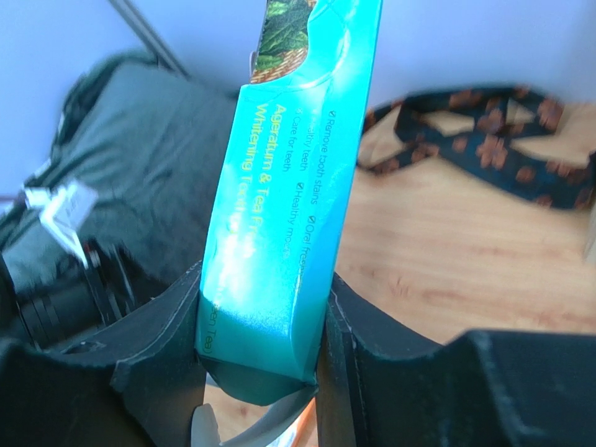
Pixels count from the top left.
- From the camera, how far is the teal toothpaste box at pixel [295, 186] in centimeters?
- The range from the camera to the teal toothpaste box at pixel [295, 186] is 11.1 centimeters.
- Order the point at [331, 37] and the point at [409, 339] by distance to the camera: which is closest?
- Checking the point at [331, 37] against the point at [409, 339], the one with less depth is the point at [409, 339].
- How far is the point at [433, 249] from me, looking through this camera in centimeters?
- Looking through the camera, the point at [433, 249] is about 60.4 centimeters away.
- Check whether the point at [439, 63] lies at a greater depth than the point at [230, 179]. Yes or no?
- yes
- In this picture, how far from the camera is the point at [560, 154] in centimeters?
- Seen from the camera, the point at [560, 154] lies at a depth of 59.5 centimeters.
